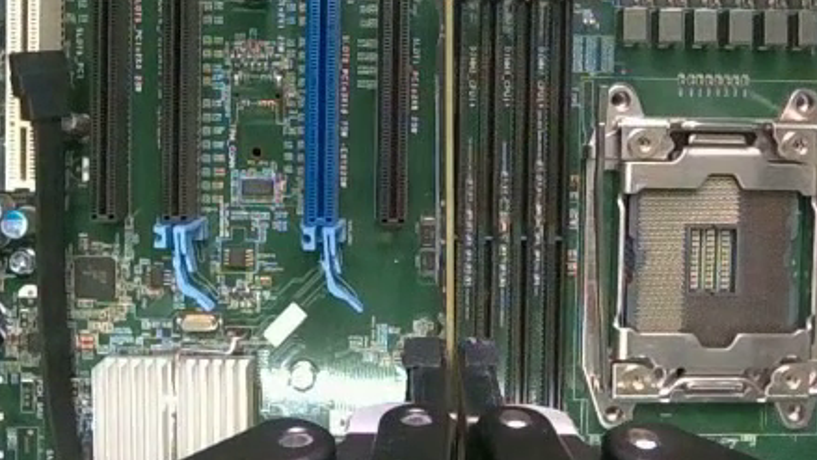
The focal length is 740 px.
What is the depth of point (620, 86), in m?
0.219
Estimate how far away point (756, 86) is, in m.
0.220
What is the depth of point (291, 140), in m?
0.218
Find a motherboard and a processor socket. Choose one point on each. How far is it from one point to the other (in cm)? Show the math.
Motherboard: at (436, 66), depth: about 21.7 cm
Processor socket: at (713, 310), depth: about 21.8 cm
Gap across the image: about 11.1 cm
Depth gap = 21.8 - 21.7 = 0.1 cm
Distance = sqrt(gap across the image^2 + depth gap^2) = sqrt(11.1^2 + 0.1^2) = 11.1 cm
